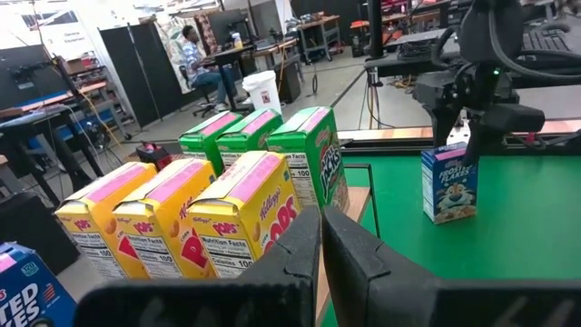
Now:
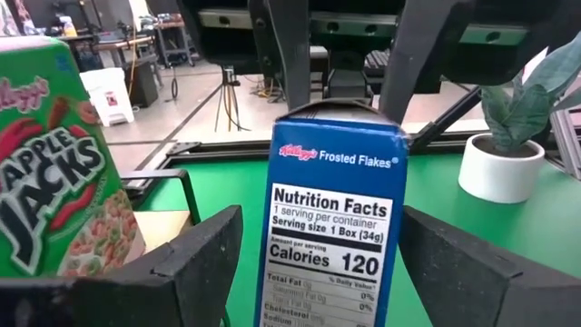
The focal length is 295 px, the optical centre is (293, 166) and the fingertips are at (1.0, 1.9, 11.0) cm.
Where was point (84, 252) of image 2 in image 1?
[335, 199]
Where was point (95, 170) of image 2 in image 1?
[338, 163]
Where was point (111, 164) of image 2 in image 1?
[342, 161]
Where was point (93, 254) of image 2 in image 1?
[337, 201]
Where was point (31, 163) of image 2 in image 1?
[326, 160]
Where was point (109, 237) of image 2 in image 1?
[341, 195]
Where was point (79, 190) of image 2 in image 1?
[334, 172]
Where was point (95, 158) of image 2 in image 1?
[338, 157]
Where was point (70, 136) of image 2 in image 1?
[333, 148]
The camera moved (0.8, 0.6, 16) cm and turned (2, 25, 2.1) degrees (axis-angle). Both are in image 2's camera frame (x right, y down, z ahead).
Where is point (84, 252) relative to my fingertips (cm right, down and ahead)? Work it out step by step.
In image 1: (335, 199)
Lens distortion: small
With the camera's turn undone = (335, 199) rotated by (-2, -25, -2.1) degrees = (205, 212)
Shift in x = 205 − 84 = 121 px
Pixels from centre = 205 − 293 = -88 px
Depth = (focal length × move right − pixels from centre × move ahead) ÷ shift = (295 × 0.8 − (-88) × 16) ÷ 121 = (236 − (-1408)) ÷ 121 = 1644 ÷ 121 = 13.6 cm
Right of the camera = (x − centre x) × depth ÷ focal length = (84 − 293) × 13.6 ÷ 295 = -9.6 cm
Down from the camera = (y − centre y) × depth ÷ focal length = (252 − 166) × 13.6 ÷ 295 = 4.0 cm
Offset = (right, down, depth) − fingertips = (-9.6, 4.0, 13.6) − (1.0, 1.9, 11.0) = (-10.6, 2.1, 2.6) cm
Between the fingers? no
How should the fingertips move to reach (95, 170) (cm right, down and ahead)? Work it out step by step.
In image 1: (338, 163)
Lens distortion: small
With the camera's turn undone = (338, 163) rotated by (-2, -25, -2.1) degrees = (207, 174)
Shift in x = 207 − 95 = 112 px
Pixels from centre = 207 − 293 = -86 px
Depth = (focal length × move right − pixels from centre × move ahead) ÷ shift = (295 × 0.8 − (-86) × 16) ÷ 112 = (236 − (-1376)) ÷ 112 = 1612 ÷ 112 = 14.4 cm
Right of the camera = (x − centre x) × depth ÷ focal length = (95 − 293) × 14.4 ÷ 295 = -9.7 cm
Down from the camera = (y − centre y) × depth ÷ focal length = (170 − 166) × 14.4 ÷ 295 = 0.2 cm
Offset = (right, down, depth) − fingertips = (-9.7, 0.2, 14.4) − (1.0, 1.9, 11.0) = (-10.7, -1.7, 3.4) cm
Between the fingers? no
